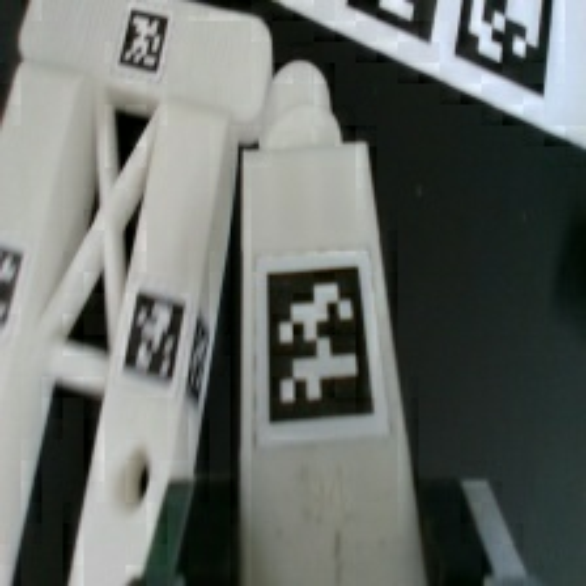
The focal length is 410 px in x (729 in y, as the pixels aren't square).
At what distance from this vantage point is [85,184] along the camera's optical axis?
19.7 cm

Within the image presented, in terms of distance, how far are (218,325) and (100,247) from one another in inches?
2.16

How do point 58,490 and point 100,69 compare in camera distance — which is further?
point 100,69

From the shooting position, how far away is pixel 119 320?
17.3 cm

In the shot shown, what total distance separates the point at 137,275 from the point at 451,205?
0.15 m

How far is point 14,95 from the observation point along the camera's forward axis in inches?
7.36

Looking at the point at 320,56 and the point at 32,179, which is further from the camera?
the point at 320,56

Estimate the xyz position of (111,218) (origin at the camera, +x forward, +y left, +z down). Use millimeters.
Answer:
(184, 83, -17)

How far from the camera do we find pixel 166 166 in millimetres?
180

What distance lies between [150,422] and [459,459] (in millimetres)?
130

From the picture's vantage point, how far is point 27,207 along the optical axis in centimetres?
17.6

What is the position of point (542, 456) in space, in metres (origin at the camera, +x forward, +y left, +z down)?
(0.182, -0.108, 0.041)

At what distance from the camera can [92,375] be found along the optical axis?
0.561 ft

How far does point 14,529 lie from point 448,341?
19.4 centimetres

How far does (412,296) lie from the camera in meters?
0.20

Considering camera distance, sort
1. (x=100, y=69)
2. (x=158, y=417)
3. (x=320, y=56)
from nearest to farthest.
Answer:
(x=158, y=417) → (x=100, y=69) → (x=320, y=56)

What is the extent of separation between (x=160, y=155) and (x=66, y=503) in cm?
9.4

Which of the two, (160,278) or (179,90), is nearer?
(160,278)

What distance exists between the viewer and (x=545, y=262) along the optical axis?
0.20 metres

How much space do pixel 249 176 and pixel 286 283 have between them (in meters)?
0.02

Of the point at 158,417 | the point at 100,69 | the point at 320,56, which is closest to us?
the point at 158,417

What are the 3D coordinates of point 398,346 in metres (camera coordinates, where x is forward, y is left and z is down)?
(0.192, -0.047, 0.015)

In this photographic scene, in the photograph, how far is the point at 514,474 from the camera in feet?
0.59
